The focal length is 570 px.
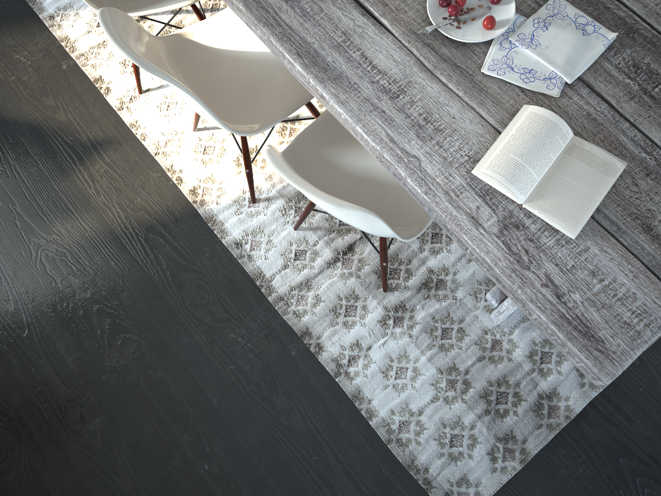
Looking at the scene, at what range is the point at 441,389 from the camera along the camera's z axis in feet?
6.02

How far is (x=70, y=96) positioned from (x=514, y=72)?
176 centimetres

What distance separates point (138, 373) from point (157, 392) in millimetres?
96

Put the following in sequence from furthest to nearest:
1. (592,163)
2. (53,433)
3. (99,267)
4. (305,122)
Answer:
(305,122), (99,267), (53,433), (592,163)

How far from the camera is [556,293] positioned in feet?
3.73

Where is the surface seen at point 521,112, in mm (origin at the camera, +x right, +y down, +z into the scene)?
(416, -295, 1248)

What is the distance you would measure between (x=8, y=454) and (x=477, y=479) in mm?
1494

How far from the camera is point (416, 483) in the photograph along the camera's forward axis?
1760 millimetres

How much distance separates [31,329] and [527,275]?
1.66 metres

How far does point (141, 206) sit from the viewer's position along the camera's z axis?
2102 millimetres

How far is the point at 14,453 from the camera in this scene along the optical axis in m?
1.85

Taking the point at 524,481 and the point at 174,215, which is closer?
the point at 524,481

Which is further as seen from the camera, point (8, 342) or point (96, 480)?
point (8, 342)

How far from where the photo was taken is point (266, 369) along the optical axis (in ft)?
6.21

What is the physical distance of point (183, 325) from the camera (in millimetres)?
1953

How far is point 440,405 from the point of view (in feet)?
5.97

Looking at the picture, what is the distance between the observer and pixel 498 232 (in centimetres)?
118

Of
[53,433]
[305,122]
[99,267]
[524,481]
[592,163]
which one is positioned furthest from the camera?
[305,122]

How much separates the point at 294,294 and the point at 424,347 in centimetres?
47

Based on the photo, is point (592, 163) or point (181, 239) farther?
point (181, 239)

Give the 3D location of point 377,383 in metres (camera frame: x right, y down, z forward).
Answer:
(0.15, 0.44, 1.85)

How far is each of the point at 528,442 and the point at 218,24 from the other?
1.63 meters

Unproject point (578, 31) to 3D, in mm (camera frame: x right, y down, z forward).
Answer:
(568, -494, 1309)
